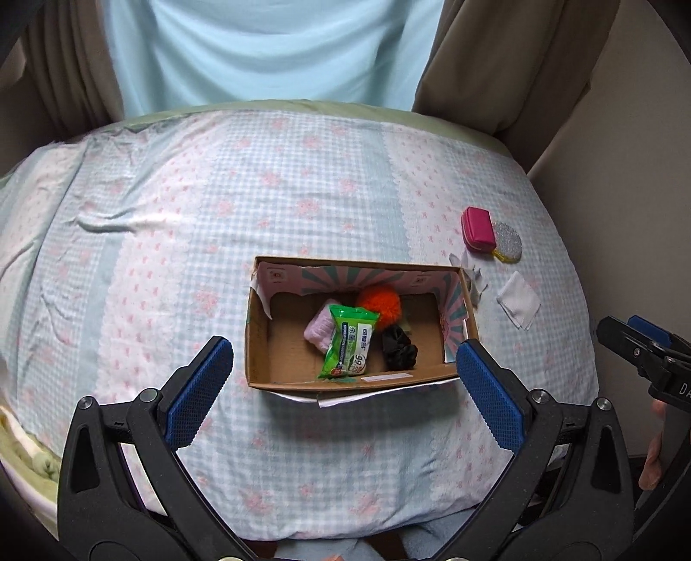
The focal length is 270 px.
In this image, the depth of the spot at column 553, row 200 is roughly 791 mm.
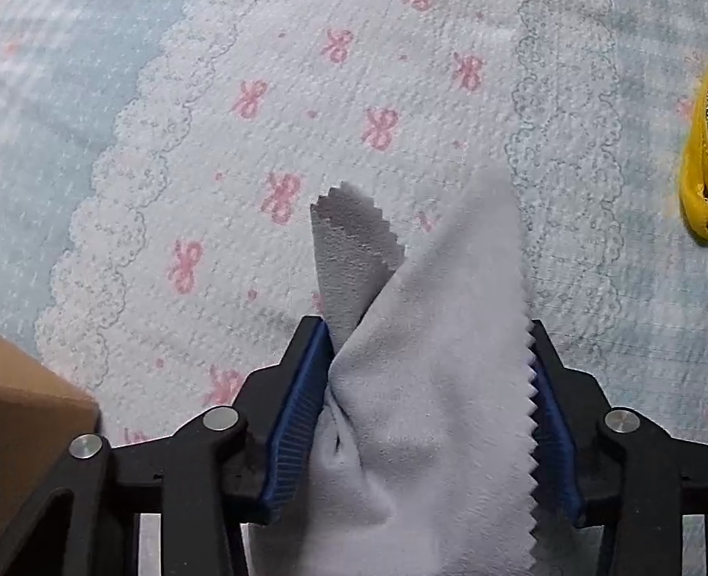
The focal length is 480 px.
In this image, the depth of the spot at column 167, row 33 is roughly 170 mm.
